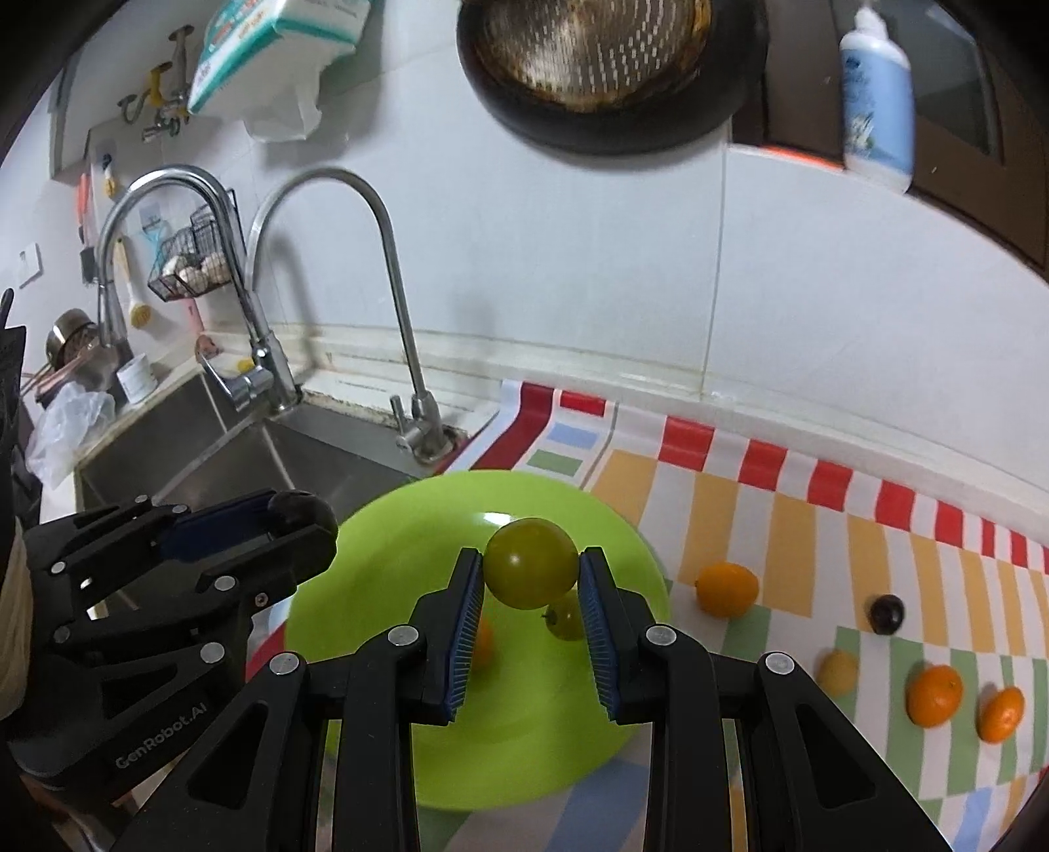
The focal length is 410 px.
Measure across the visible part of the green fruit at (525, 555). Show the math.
Real size ≈ 2.7 cm
Opposite edges: (509, 523), (549, 603)
Apparent size = √((549 − 509)² + (603 − 523)²) = 89 px
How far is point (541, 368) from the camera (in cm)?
36.5
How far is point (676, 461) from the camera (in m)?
0.318
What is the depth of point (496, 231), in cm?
31.3
